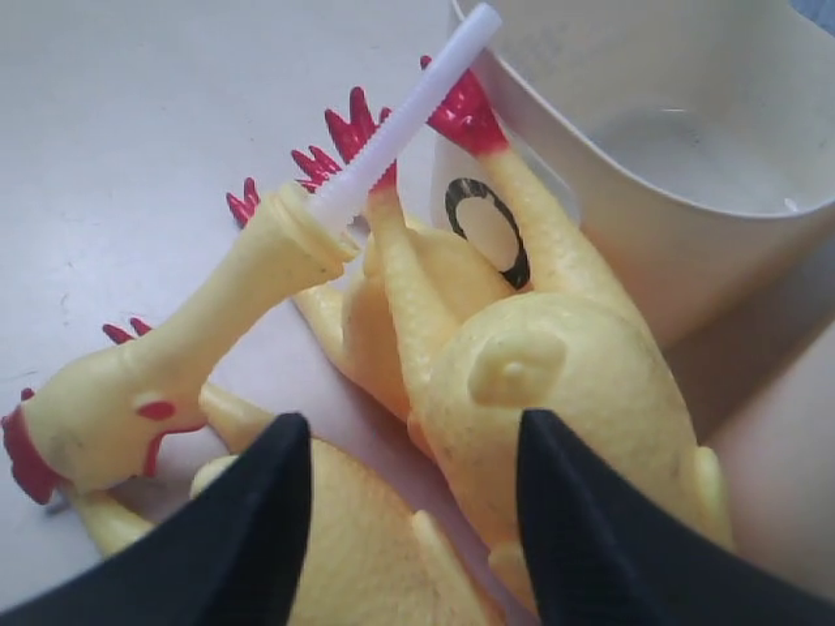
Operator: What is the forward (approach-axis) distance from the jaw tips to the red feet near [465, 120]? Report lengths in m. Digits only.
Robot: 0.153
Operator: Homework: given the wrist camera view, must the robot's hand move up or down to point directly at the red feet near [465, 120]?
Robot: up
Operator: Is the red feet near [465, 120] on the left or right of the gripper as seen in the photo?
Robot: right
